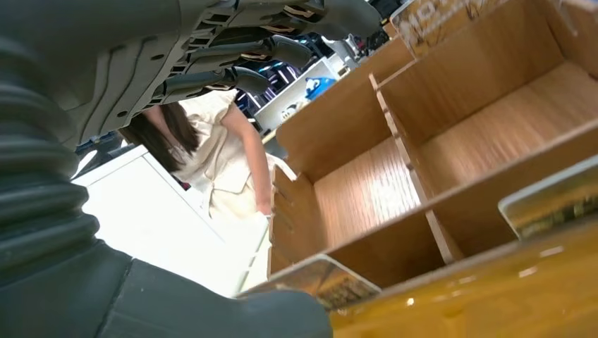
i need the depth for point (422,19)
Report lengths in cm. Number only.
19.7
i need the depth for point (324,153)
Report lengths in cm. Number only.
28.4
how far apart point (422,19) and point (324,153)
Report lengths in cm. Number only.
13.4
